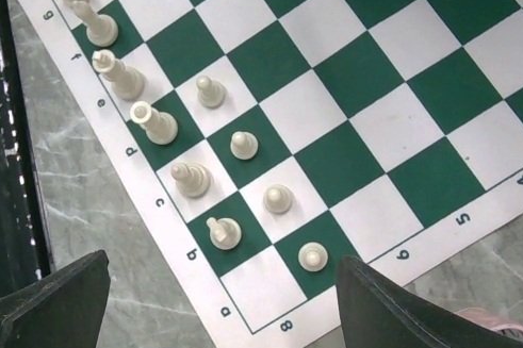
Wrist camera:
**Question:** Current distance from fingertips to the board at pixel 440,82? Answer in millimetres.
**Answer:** About 181 mm straight-line.

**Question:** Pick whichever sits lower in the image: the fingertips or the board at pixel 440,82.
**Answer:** The fingertips are lower in the image.

